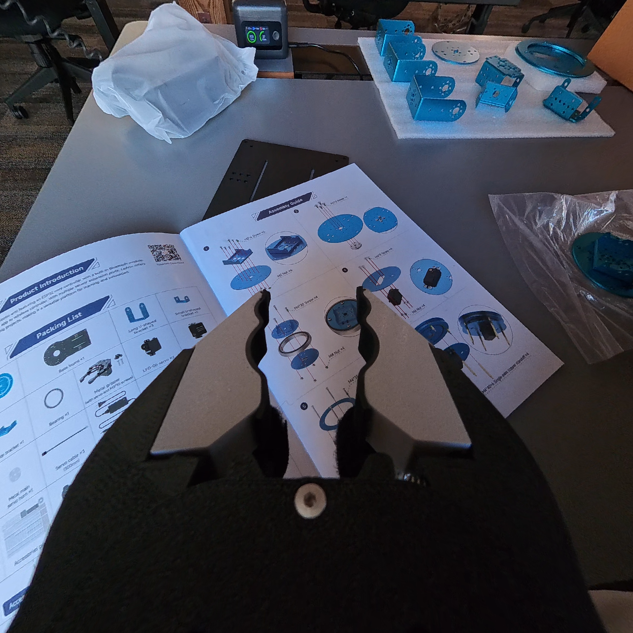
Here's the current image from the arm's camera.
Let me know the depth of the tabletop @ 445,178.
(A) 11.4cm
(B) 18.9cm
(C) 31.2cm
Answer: (C)
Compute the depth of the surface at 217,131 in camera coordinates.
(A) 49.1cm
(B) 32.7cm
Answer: (B)
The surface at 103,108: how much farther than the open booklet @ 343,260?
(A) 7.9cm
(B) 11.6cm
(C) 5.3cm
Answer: (C)
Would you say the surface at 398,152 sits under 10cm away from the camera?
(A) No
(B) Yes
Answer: (A)
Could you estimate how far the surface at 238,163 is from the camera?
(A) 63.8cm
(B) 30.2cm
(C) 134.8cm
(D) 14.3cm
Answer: (B)
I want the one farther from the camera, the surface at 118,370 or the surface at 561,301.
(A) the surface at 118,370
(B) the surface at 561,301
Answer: (B)
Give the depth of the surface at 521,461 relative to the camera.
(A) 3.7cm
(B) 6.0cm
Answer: (B)
